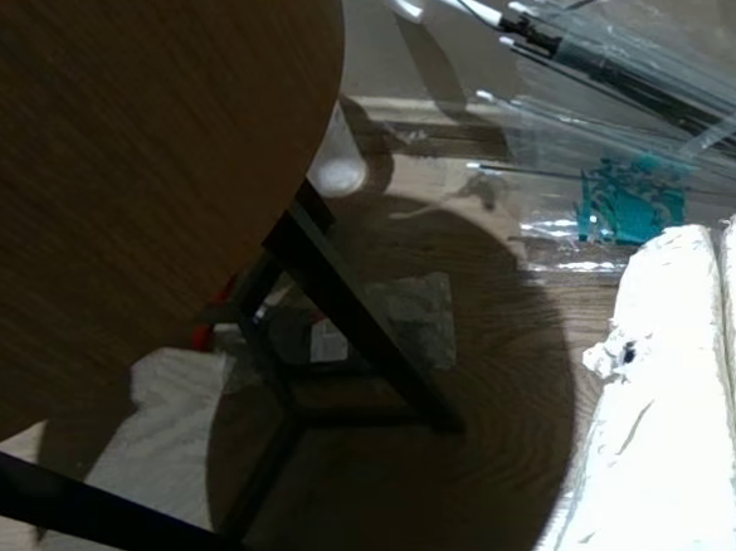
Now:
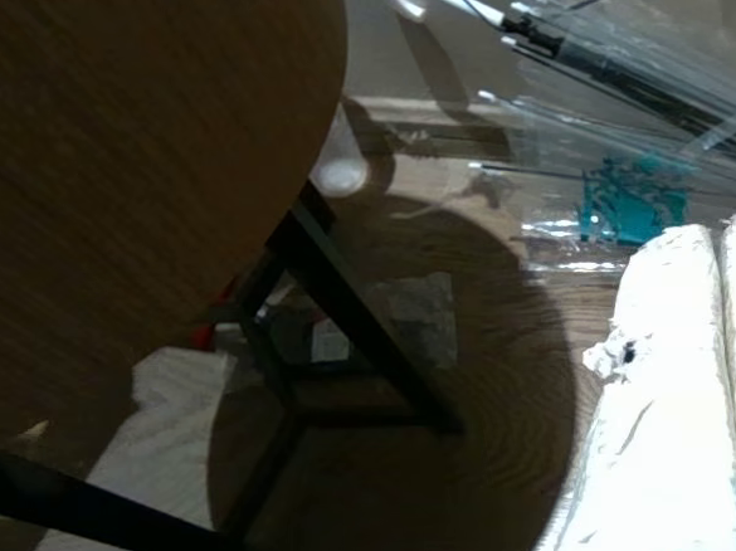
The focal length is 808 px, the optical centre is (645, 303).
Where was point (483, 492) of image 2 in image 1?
[482, 492]
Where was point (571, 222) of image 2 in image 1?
[570, 221]
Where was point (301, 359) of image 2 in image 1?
[300, 359]
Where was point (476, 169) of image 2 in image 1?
[474, 169]
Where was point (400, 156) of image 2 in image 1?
[399, 156]
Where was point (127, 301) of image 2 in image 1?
[124, 301]
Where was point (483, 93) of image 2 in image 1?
[481, 93]
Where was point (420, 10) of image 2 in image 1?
[418, 10]
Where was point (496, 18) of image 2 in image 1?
[493, 18]
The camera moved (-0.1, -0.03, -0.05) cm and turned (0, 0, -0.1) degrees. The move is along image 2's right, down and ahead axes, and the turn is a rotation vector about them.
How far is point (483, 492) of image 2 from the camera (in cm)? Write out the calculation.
Same point in image 1: (482, 492)
Lens distortion: small
Without the rotation = (482, 492) rotated by (0, 0, 0.1) degrees = (482, 492)
Parallax in x = 482 − 483 = -1 px, too small to triangulate
Estimated depth ≈ 74.2 cm
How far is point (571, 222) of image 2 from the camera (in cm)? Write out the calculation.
Same point in image 1: (570, 221)
Lens distortion: small
Without the rotation = (570, 221) rotated by (0, 0, 0.1) degrees = (570, 221)
Parallax in x = 570 − 571 = -1 px, too small to triangulate
Estimated depth ≈ 77.2 cm
